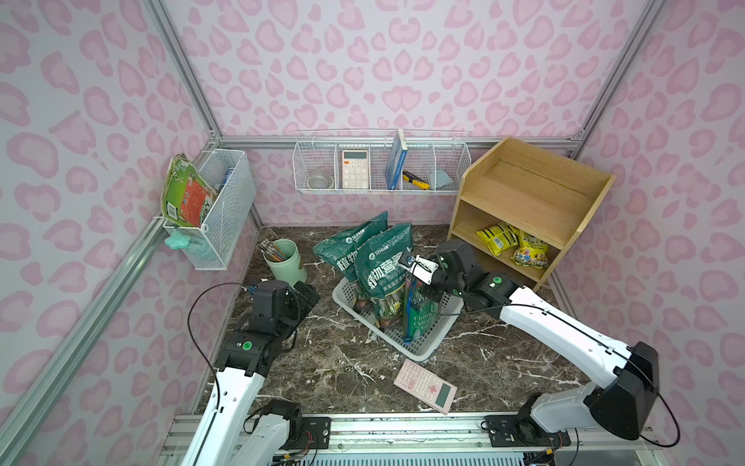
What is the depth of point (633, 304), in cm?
80.8
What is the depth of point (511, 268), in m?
0.887
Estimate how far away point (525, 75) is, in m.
0.839
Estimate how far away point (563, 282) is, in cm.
109.1
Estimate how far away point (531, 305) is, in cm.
50.1
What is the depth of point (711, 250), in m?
0.622
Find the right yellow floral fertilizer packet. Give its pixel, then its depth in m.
(532, 251), 0.851 m
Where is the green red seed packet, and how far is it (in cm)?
(187, 197), 74.7 cm
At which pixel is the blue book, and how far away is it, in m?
(396, 160), 0.881 m
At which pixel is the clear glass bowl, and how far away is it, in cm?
(314, 181), 98.4 cm
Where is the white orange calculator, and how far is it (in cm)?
(355, 162), 95.5 cm
